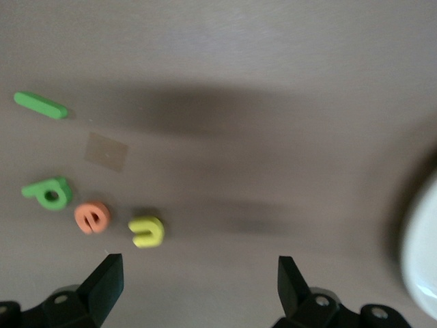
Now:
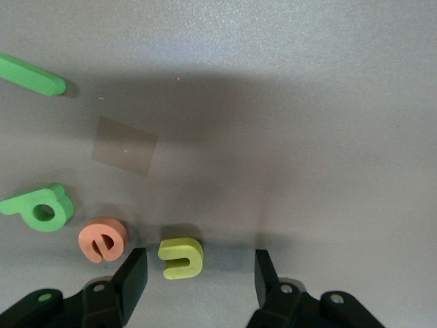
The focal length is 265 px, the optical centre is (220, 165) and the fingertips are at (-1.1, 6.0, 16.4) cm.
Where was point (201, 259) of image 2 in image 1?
[161, 230]
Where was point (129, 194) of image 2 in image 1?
[109, 184]
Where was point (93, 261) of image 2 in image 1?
[85, 232]
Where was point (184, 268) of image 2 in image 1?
[148, 237]
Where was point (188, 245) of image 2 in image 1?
[150, 221]
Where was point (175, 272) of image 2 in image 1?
[142, 240]
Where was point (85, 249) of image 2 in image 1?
[80, 223]
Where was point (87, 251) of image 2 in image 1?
[81, 224]
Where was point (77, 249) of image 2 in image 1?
[74, 223]
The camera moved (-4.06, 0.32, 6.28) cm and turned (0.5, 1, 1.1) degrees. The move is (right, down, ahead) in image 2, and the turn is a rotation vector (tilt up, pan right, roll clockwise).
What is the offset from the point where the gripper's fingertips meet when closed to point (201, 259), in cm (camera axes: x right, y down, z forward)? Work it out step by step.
Match in image 1: (161, 230)
Lens distortion: small
Without the rotation = (161, 230) rotated by (-0.5, -1, -1.1) degrees = (157, 234)
Parallax in x = 157 - 201 = -44 px
Pixels from centre = 157 - 220 = -63 px
Depth = (focal length * move right - pixels from centre * move ahead) / parallax = (265 * (-4.06) - (-63) * 6.28) / (-44) = (-1075.9 - (-395.64)) / (-44) = -680.26 / (-44) = 15.5 cm
Right of the camera = (x - centre x) * depth / focal length = (201 - 220) * 15.5 / 265 = -1.1 cm
Down from the camera = (y - centre y) * depth / focal length = (259 - 165) * 15.5 / 265 = 5.5 cm
Offset = (right, down, depth) - fingertips = (-1.1, 5.5, 15.5) - (-1.1, 6.0, 16.4) = (0.0, -0.5, -0.9) cm
Would closing now pinch that exact spot? yes
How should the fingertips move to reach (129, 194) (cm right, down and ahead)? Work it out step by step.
Match in image 1: (109, 184)
Lens distortion: small
Without the rotation = (109, 184) rotated by (-0.5, -1, -1.1) degrees = (104, 189)
Parallax in x = 104 - 129 = -25 px
Pixels from centre = 104 - 220 = -116 px
Depth = (focal length * move right - pixels from centre * move ahead) / parallax = (265 * (-4.06) - (-116) * 6.28) / (-25) = (-1075.9 - (-728.48)) / (-25) = -347.42 / (-25) = 13.9 cm
Right of the camera = (x - centre x) * depth / focal length = (129 - 220) * 13.9 / 265 = -4.8 cm
Down from the camera = (y - centre y) * depth / focal length = (194 - 165) * 13.9 / 265 = 1.5 cm
Offset = (right, down, depth) - fingertips = (-4.8, 1.5, 13.9) - (-1.1, 6.0, 16.4) = (-3.7, -4.5, -2.5) cm
Would closing now pinch that exact spot? no
